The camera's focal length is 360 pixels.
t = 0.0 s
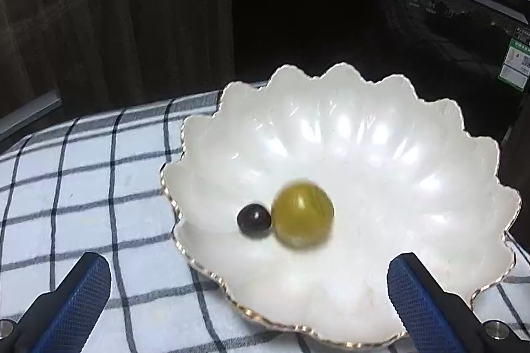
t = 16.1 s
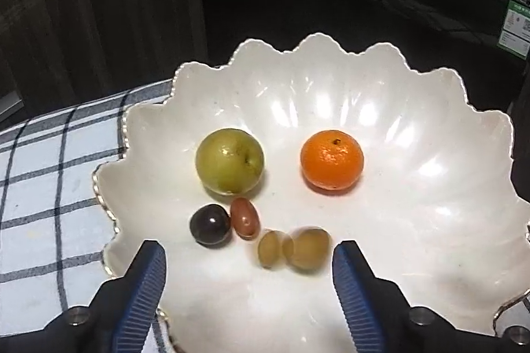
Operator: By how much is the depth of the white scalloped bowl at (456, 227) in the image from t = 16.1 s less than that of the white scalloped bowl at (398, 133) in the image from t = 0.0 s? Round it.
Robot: 12 centimeters
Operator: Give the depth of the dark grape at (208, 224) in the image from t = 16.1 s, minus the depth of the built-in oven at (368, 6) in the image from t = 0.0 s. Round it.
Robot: -29 centimeters
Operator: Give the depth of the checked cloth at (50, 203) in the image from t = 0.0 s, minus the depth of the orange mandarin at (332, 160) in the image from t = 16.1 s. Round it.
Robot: 8 centimeters
